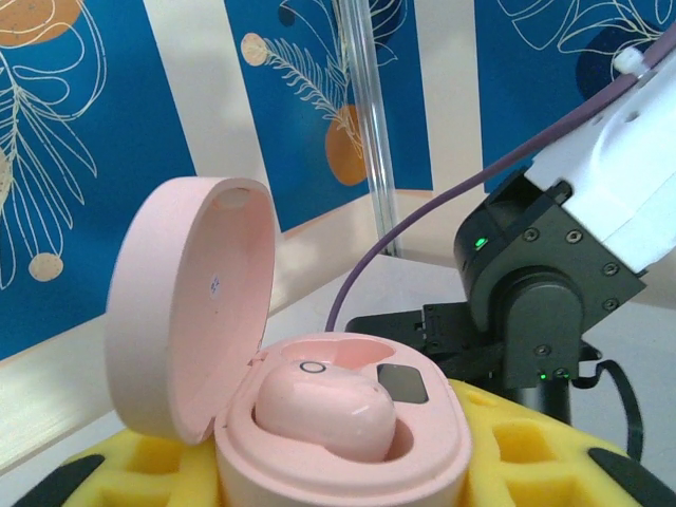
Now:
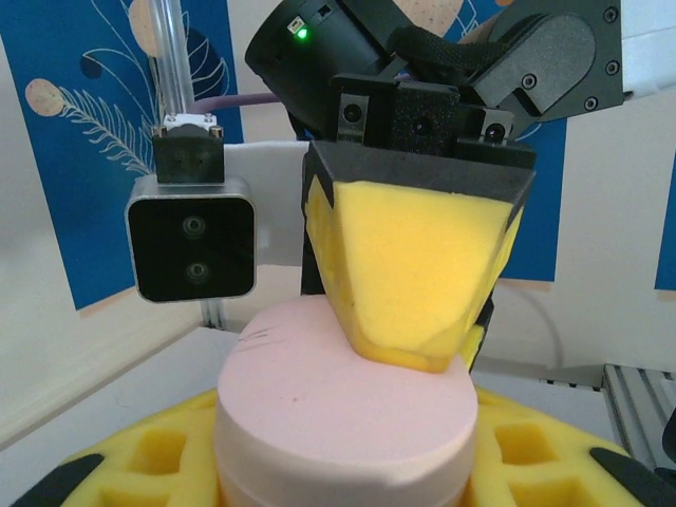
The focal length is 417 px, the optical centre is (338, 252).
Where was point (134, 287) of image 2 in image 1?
[324, 215]
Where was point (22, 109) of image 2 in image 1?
[239, 60]
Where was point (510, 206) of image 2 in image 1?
moved
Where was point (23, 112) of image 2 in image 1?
[240, 63]
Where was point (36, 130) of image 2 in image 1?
[249, 78]
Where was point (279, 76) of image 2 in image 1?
moved
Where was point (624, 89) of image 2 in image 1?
moved
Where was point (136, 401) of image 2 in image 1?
[329, 311]
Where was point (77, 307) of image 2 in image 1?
[282, 230]
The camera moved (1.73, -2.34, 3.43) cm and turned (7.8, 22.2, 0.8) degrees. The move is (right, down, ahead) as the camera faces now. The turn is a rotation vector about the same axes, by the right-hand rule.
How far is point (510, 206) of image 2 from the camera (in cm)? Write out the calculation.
Match in image 1: it moved, so can't triangulate
Depth ≈ 7.7 cm
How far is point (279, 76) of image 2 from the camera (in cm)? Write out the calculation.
Match in image 1: it moved, so can't triangulate
Depth ≈ 19.6 cm
